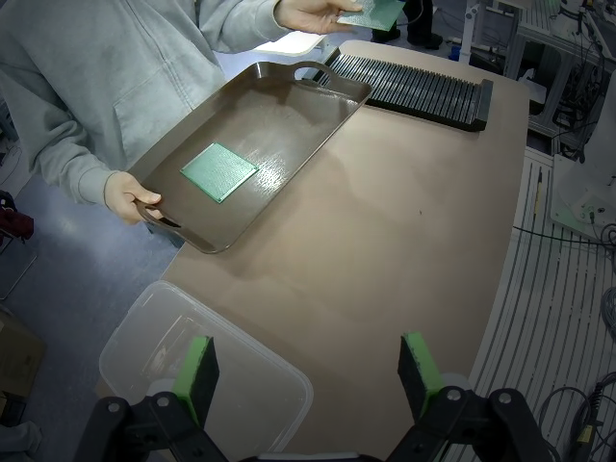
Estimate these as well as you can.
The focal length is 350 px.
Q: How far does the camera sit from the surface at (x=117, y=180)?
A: ~506 mm
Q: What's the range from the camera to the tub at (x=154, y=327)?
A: ~561 mm
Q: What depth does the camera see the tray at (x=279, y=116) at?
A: ~609 mm
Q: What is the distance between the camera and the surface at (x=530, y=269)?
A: ~686 mm
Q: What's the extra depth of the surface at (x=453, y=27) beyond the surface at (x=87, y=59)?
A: ~1913 mm
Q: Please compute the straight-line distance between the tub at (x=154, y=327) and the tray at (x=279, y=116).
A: ~443 mm
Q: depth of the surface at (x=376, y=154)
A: ~729 mm
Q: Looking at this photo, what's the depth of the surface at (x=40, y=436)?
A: ~1236 mm
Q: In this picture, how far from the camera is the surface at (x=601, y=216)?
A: ~663 mm
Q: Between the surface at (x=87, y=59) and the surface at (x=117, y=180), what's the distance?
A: ~240 mm
